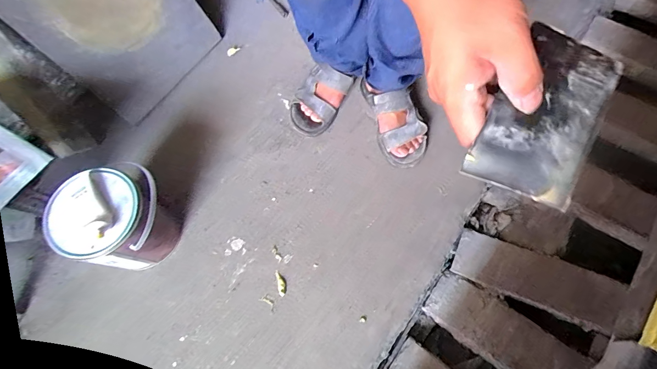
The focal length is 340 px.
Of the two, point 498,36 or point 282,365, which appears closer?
point 498,36

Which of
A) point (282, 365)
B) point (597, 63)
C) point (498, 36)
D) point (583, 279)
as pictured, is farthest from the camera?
point (583, 279)

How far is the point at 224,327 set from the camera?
634 millimetres

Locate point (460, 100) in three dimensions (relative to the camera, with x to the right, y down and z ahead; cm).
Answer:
(8.7, -5.6, 22.2)

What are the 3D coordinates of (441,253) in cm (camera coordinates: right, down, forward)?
(22.7, 13.9, 67.2)

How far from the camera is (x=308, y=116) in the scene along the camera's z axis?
74.4 centimetres

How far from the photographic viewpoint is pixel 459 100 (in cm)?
22.2

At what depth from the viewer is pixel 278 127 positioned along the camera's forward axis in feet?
2.533

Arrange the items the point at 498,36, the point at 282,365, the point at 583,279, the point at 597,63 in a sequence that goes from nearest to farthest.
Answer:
the point at 498,36, the point at 597,63, the point at 282,365, the point at 583,279

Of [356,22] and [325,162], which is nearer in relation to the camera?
[356,22]

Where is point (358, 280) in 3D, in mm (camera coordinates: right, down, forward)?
(60, 188, 659)

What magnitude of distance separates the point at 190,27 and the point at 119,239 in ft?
1.693

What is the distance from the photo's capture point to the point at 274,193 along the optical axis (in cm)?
72.3

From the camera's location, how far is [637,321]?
27.2 cm

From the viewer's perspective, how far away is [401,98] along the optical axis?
2.293 ft

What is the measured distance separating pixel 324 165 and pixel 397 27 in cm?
30.6

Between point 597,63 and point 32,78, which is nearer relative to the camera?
point 597,63

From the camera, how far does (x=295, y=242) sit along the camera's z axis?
2.249ft

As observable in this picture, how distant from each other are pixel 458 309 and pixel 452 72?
602mm

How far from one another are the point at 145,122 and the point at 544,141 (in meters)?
0.789

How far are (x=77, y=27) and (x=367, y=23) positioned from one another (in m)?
0.513

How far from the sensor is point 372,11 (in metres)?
0.610
